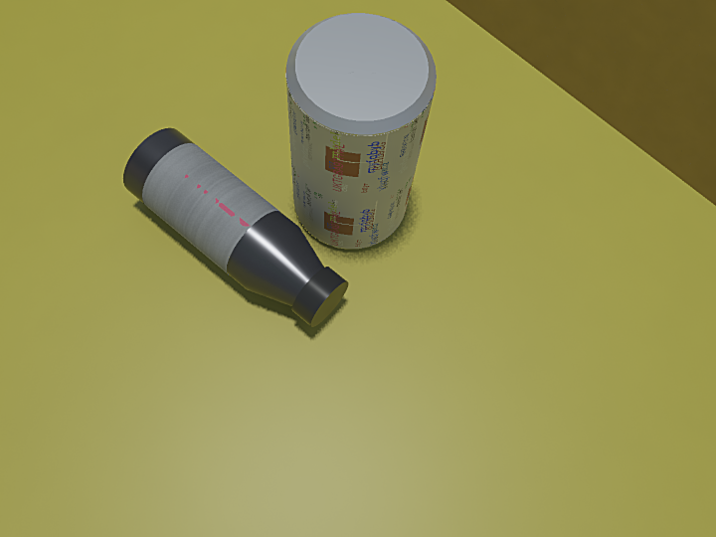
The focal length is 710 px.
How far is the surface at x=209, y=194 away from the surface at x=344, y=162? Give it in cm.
8.6
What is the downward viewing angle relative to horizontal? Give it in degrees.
66
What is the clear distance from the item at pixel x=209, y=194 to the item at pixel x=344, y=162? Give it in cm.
0.8
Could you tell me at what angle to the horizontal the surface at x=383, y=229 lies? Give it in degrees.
90
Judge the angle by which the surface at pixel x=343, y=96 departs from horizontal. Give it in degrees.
0
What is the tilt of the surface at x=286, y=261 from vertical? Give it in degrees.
70
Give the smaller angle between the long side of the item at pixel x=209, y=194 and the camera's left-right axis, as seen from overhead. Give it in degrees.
40
